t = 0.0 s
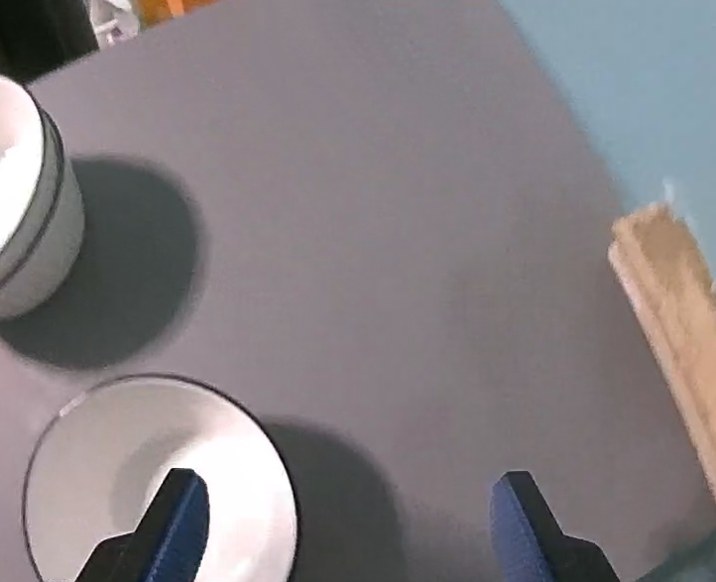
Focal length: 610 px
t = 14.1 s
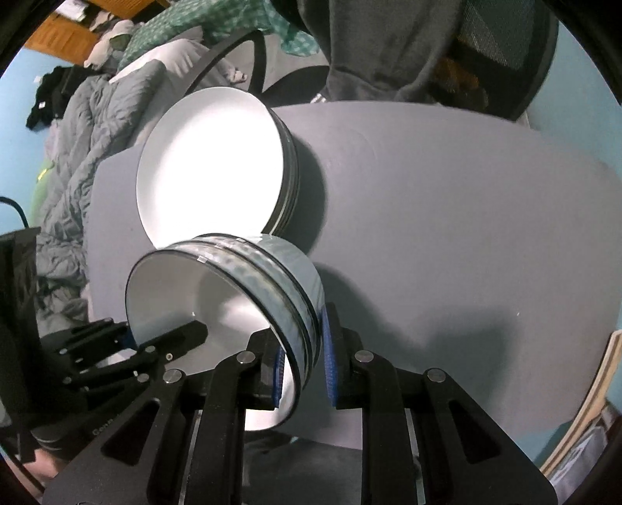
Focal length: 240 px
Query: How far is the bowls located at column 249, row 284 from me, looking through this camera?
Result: Relative to the camera, the bowls located at column 249, row 284 sit at a depth of 0.092 m.
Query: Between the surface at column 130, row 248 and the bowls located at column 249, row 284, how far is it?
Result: The surface at column 130, row 248 lies at a distance from the bowls located at column 249, row 284 of about 0.308 m.
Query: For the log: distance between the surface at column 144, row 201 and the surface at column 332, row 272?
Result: distance from the surface at column 144, row 201 to the surface at column 332, row 272 is roughly 0.205 m
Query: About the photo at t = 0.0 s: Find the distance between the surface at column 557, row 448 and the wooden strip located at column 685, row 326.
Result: The distance of the surface at column 557, row 448 from the wooden strip located at column 685, row 326 is about 0.079 m.
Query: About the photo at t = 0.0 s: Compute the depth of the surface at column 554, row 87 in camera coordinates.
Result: In camera coordinates, the surface at column 554, row 87 has a depth of 0.306 m.
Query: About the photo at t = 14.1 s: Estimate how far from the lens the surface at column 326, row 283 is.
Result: The range from the camera to the surface at column 326, row 283 is 0.206 m.
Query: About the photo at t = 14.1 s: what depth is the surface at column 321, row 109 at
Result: Relative to the camera, the surface at column 321, row 109 sits at a depth of 0.200 m.
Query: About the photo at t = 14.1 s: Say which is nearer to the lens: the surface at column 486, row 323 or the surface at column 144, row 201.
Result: The surface at column 486, row 323 and the surface at column 144, row 201 differ in depth, and the closer of them is the surface at column 486, row 323.
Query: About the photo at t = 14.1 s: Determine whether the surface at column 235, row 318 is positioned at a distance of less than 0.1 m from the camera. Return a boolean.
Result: False
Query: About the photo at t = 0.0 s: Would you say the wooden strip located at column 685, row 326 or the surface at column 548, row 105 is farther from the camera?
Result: In terms of distance to the camera, between the wooden strip located at column 685, row 326 and the surface at column 548, row 105 the larger belongs to the surface at column 548, row 105.
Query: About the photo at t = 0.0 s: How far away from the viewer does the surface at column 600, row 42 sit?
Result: The camera sees the surface at column 600, row 42 at a depth of 0.250 m.
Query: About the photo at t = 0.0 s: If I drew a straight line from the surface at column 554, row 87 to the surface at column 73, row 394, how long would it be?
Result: The direct distance between the surface at column 554, row 87 and the surface at column 73, row 394 works out to 0.288 m.
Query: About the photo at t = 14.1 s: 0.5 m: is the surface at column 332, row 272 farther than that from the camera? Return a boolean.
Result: False
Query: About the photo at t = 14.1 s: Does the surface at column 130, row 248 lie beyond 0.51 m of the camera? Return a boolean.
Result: False
